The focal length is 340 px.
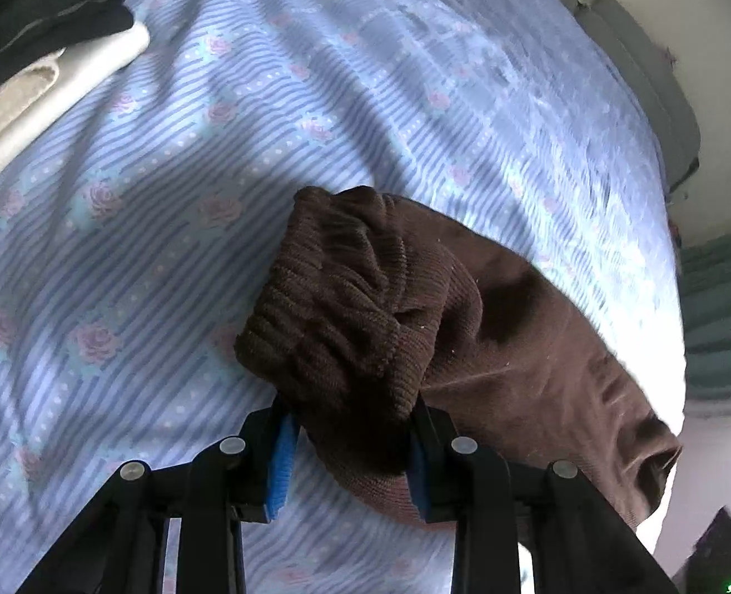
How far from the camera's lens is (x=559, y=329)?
0.633ft

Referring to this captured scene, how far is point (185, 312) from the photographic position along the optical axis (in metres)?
0.140

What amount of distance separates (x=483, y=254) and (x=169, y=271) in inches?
6.47

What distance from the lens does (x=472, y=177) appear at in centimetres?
25.7

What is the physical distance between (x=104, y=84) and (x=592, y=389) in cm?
41.9

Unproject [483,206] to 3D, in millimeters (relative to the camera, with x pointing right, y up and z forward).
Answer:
(95, 72, 255)

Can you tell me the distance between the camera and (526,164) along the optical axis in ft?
0.999

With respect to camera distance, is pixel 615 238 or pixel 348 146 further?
pixel 615 238

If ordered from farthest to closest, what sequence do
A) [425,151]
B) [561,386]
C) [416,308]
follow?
1. [425,151]
2. [561,386]
3. [416,308]

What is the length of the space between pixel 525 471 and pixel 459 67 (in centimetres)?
38.1

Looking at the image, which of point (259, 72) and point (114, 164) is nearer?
point (114, 164)

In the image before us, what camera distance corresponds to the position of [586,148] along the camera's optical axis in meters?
0.453

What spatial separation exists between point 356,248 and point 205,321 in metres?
0.082

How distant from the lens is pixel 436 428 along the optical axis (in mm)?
84

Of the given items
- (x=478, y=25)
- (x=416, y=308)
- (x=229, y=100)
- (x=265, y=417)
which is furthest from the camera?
(x=478, y=25)

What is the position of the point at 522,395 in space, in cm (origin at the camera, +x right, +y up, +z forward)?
(9.2, -5.7, 17.9)

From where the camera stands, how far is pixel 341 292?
10.3cm

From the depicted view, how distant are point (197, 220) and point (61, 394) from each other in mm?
111

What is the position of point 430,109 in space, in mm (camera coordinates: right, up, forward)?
(57, 158, 255)

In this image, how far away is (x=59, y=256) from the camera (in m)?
0.114

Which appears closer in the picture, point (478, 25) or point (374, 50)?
point (374, 50)

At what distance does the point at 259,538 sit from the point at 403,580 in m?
0.098

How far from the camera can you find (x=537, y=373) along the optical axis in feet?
0.605
